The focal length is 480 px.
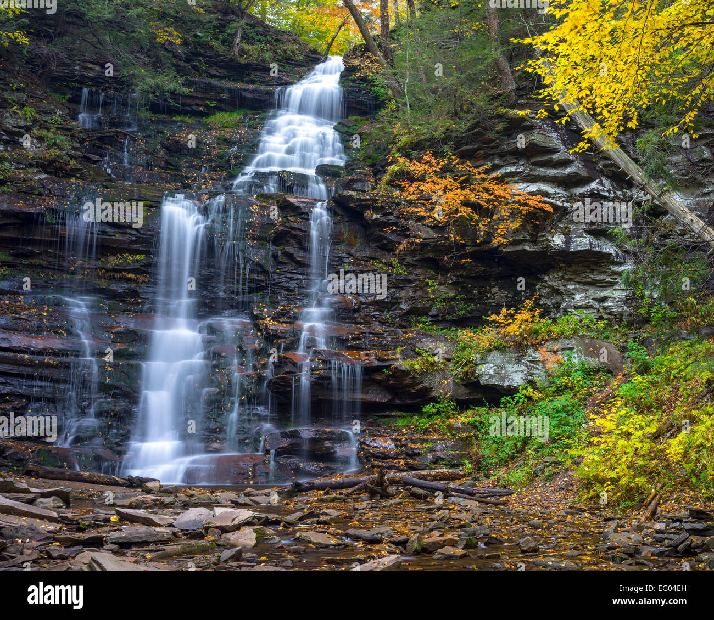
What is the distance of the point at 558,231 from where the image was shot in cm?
1374

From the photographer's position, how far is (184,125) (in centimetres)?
2314

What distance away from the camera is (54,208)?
15.6 m

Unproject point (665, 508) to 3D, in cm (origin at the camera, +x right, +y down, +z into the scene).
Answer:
(393, 253, 615)

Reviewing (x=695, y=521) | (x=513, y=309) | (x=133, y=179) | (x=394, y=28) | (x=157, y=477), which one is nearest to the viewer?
(x=695, y=521)

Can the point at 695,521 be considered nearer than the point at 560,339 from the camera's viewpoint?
Yes

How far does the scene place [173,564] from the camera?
4613 mm

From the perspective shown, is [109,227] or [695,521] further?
[109,227]

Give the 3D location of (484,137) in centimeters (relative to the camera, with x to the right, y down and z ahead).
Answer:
(408, -553, 1552)

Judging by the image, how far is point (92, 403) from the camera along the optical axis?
12109 mm

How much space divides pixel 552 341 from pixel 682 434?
5.36 m

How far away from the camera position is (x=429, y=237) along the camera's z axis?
15.2m

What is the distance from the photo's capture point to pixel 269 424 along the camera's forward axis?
41.8 ft

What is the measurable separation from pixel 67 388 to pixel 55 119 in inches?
515

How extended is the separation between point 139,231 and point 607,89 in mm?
14355

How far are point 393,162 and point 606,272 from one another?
8.36 meters

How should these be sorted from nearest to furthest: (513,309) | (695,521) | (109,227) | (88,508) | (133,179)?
(695,521) → (88,508) → (513,309) → (109,227) → (133,179)

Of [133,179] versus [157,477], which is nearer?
[157,477]

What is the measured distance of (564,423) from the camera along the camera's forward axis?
384 inches

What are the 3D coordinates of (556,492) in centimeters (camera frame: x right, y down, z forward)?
(336, 309, 814)

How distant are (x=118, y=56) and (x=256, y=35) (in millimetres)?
8307

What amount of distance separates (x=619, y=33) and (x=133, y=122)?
21.2 m

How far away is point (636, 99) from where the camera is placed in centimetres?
824
